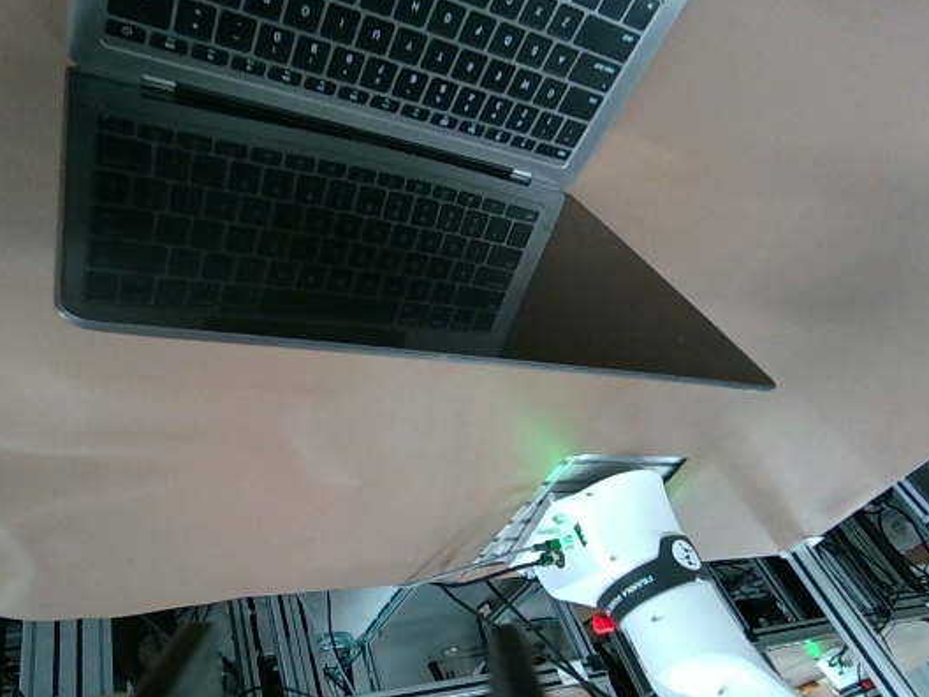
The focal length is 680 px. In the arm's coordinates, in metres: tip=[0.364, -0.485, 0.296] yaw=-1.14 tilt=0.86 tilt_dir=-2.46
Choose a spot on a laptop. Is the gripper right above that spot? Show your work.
Laptop: at (322, 155)
Going straight down, the gripper lands at: (235, 199)
Offset right in the image: about 0.049 m
Offset up in the image: about -0.032 m (measured parallel to the ground, though from here the point appears above the landing spot)
Image right, in the arm's axes = (cos(yaw), sin(yaw)) = (cos(-1.14), sin(-1.14)) = (0.418, -0.909)
Image up, in the arm's axes = (-sin(yaw), cos(yaw)) = (0.909, 0.418)
Move = offset right * image right + offset up * image up = 0.049 * (0.418, -0.909) + (-0.032) * (0.909, 0.418) = (-0.009, -0.058) m
Target = tip + move = (0.364, -0.485) + (-0.009, -0.058) = (0.355, -0.543) m
Distance to move = sqrt((-0.009)^2 + (-0.058)^2) = 0.059 m
Lined up (within 0.02 m)? 0.059 >= 0.02, so no
